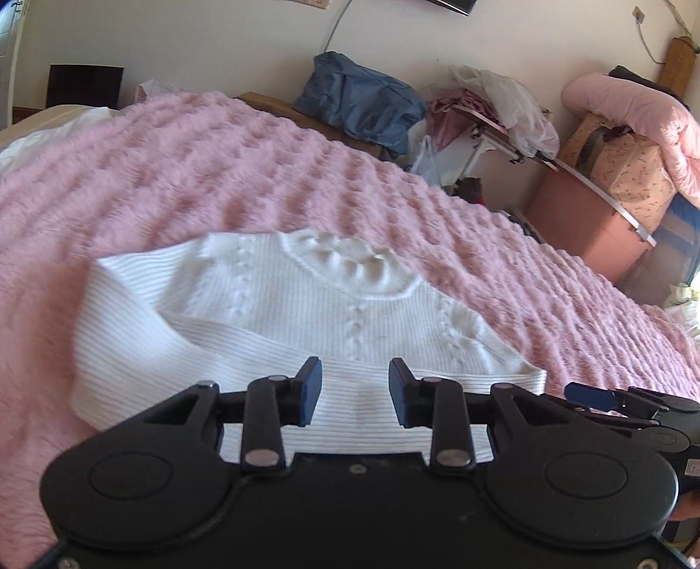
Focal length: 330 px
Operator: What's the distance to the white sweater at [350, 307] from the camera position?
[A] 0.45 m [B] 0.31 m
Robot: [B] 0.31 m
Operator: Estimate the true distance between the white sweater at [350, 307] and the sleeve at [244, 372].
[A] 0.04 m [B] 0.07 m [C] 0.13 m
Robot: [C] 0.13 m
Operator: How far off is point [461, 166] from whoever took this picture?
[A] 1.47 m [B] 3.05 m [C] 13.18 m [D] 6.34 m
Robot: [A] 1.47 m
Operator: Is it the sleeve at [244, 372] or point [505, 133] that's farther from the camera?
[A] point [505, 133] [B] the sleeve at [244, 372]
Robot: [A] point [505, 133]
